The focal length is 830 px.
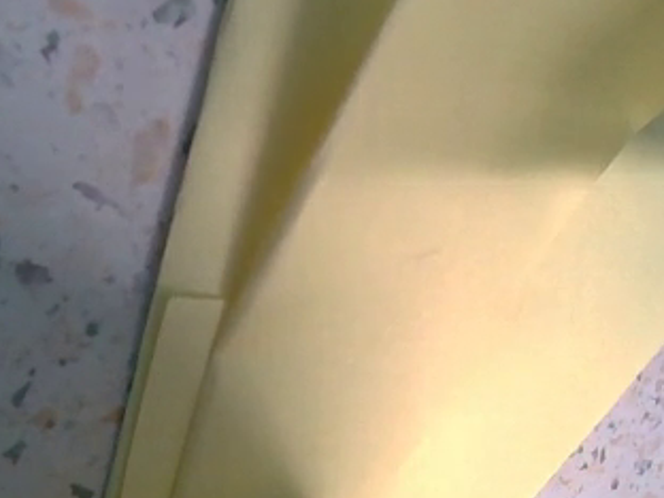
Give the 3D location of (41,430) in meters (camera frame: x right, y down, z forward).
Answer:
(-0.024, 0.015, 0.068)

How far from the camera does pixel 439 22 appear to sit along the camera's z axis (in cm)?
7.8

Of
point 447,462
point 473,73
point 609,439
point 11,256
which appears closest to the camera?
point 11,256

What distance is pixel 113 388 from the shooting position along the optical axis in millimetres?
71

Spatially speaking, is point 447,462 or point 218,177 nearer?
point 218,177

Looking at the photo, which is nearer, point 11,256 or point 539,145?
point 11,256

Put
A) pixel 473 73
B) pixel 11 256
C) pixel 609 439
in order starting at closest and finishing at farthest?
pixel 11 256, pixel 473 73, pixel 609 439

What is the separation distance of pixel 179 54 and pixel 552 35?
39 mm

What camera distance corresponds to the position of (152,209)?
0.068m

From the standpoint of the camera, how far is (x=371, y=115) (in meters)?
0.077

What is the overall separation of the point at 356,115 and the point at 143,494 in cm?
4.0

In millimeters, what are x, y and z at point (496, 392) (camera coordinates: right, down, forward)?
(21, 18, 105)

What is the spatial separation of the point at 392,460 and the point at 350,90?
0.044 metres

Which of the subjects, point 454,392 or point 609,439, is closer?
point 454,392

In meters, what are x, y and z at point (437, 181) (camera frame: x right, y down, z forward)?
(0.011, -0.007, 0.085)

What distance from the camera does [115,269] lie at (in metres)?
0.068

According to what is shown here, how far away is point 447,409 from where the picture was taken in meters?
0.099

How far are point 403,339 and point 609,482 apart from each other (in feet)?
0.216

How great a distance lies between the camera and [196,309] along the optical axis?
0.073m

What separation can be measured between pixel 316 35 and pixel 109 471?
0.140ft

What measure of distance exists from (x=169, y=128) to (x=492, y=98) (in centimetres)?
3.5

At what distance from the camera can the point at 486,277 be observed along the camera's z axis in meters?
0.096

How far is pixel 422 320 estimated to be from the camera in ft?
0.298
